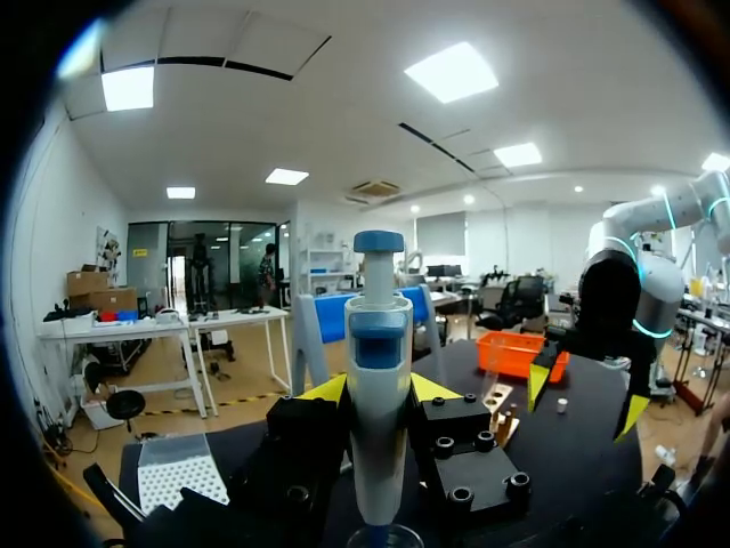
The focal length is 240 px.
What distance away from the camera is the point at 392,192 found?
15.053ft

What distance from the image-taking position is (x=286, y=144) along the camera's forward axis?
2.525 metres

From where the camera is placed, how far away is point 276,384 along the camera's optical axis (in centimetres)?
204.4

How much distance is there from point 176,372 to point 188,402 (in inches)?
30.93

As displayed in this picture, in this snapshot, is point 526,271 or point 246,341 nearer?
point 246,341

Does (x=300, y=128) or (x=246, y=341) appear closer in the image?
(x=300, y=128)

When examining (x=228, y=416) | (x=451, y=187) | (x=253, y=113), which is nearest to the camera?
(x=228, y=416)

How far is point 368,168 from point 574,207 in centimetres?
431.5

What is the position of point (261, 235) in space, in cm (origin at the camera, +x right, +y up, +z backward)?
(-291.4, 126.5, -559.5)

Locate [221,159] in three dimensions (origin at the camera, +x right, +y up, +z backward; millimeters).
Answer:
(-2161, 1766, -2541)

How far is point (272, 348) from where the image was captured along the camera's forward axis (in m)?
3.036

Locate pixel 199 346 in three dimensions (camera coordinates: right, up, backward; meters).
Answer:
(-1.245, -0.428, -1.331)

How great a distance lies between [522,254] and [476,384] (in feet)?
16.779

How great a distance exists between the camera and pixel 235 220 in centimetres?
507.9

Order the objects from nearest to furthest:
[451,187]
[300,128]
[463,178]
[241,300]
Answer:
[300,128] < [463,178] < [451,187] < [241,300]

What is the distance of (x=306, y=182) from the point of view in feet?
12.837

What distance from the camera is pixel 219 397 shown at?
1625mm

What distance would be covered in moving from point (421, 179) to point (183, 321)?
4.007m

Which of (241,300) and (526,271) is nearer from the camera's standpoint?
(526,271)

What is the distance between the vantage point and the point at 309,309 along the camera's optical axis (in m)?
0.332

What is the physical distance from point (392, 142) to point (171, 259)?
203.77 inches

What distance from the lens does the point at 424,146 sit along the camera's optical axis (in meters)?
2.720

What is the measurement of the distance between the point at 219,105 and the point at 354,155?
1.958 metres
